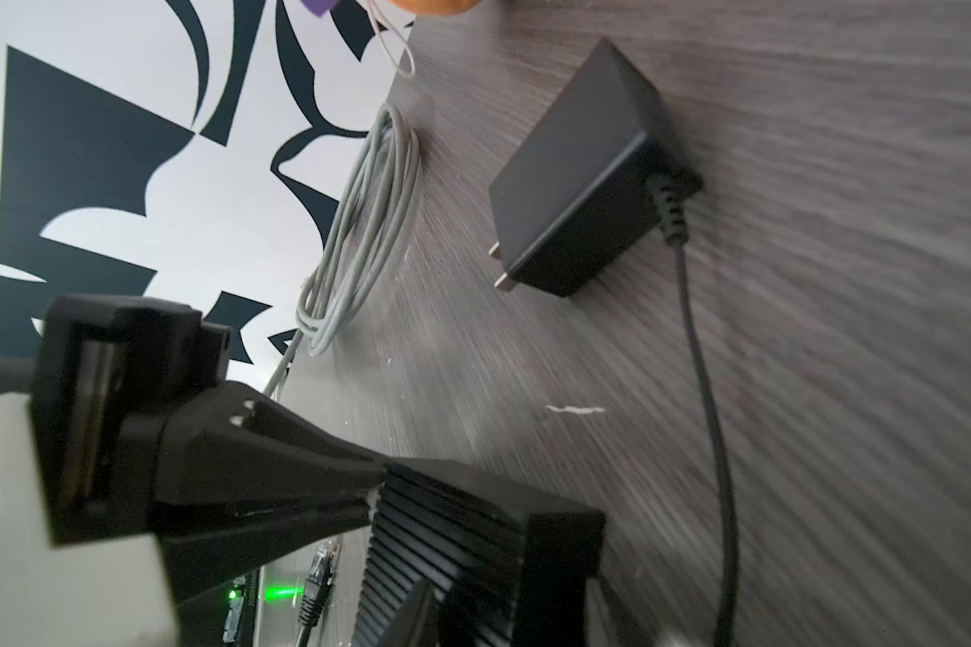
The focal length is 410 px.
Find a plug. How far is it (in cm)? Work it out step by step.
Position in the image: (567, 194)
Edges: (530, 132), (626, 249)
Apparent span = sqrt((626 - 530)^2 + (249 - 132)^2) = 151 px
Actual span ≈ 4.0 cm
Distance from the camera = focal length * actual span / apparent span = 410 * 4.0 / 151 = 10.9 cm
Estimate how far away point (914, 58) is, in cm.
7.2
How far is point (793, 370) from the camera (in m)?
0.076
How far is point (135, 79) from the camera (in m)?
0.407
